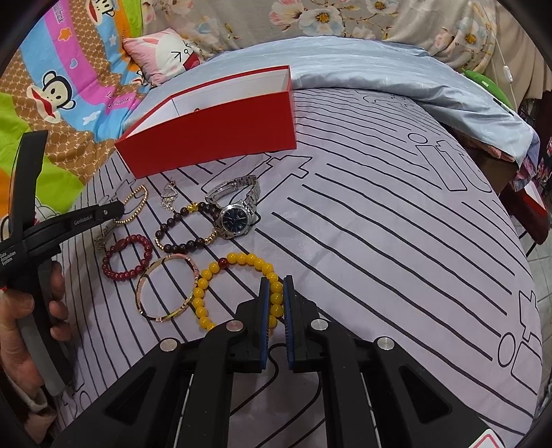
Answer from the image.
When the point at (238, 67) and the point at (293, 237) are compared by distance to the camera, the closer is the point at (293, 237).
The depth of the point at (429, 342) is 9.0 cm.
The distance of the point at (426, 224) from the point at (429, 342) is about 8.8 cm.
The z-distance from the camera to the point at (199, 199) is 19.5 cm.
